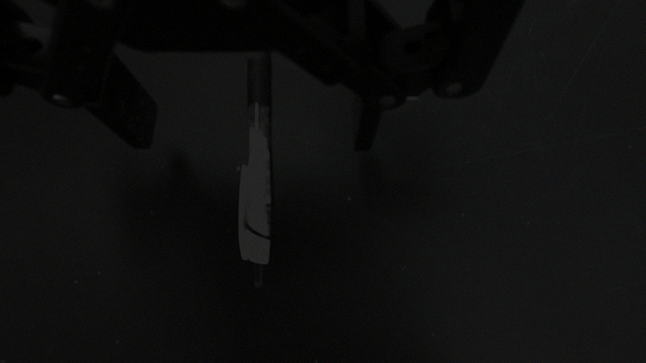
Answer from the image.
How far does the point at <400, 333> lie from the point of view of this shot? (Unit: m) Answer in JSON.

{"value_m": 0.157}

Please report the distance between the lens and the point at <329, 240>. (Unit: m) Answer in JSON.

{"value_m": 0.170}

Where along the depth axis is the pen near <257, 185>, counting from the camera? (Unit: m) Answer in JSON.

{"value_m": 0.178}

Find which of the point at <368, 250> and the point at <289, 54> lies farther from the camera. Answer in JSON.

{"value": "point at <368, 250>"}

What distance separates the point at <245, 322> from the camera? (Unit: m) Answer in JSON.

{"value_m": 0.161}

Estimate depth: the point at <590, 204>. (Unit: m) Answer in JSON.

{"value_m": 0.170}

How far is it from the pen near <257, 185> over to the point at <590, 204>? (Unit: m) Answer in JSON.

{"value_m": 0.155}

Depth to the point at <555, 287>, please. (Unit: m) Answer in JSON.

{"value_m": 0.160}

